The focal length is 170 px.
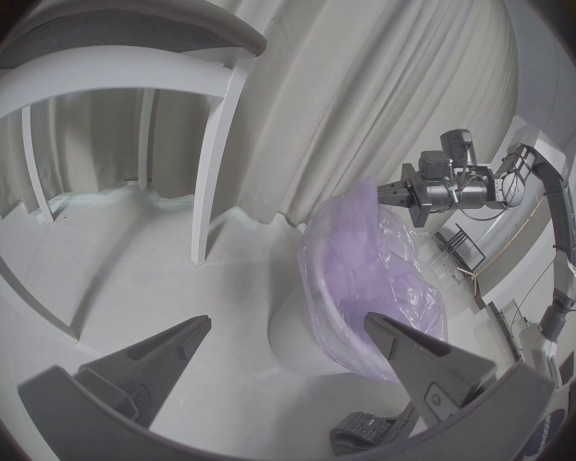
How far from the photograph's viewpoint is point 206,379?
0.702 ft

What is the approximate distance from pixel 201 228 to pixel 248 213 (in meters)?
0.273

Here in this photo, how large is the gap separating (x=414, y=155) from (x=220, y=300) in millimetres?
987

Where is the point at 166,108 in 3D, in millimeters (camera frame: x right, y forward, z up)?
(-305, 308, 311)

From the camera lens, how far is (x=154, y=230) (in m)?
0.387

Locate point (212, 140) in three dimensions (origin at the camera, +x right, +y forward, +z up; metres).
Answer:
(-0.108, 0.212, 0.130)

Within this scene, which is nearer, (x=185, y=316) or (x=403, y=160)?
(x=185, y=316)

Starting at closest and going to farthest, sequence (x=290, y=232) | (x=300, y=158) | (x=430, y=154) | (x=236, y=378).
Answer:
(x=430, y=154) < (x=236, y=378) < (x=300, y=158) < (x=290, y=232)

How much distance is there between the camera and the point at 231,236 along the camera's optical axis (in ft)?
1.642

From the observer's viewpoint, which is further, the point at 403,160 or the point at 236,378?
the point at 403,160

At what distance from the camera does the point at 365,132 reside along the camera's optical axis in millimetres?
440

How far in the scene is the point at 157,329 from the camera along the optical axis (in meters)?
0.236

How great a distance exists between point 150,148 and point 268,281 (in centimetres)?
54.6

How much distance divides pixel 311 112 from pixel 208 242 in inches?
17.59

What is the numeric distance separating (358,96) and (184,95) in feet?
1.502

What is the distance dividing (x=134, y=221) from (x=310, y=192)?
55.9 centimetres

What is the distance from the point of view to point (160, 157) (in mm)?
384

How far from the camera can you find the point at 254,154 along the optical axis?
0.475 meters

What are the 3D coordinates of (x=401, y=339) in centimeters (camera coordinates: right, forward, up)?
(5.1, 5.9, -4.9)

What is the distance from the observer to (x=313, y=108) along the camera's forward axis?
0.374m

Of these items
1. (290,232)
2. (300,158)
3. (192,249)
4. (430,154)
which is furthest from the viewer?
(290,232)

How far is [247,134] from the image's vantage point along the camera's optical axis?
39.1cm

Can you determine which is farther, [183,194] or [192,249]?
[183,194]
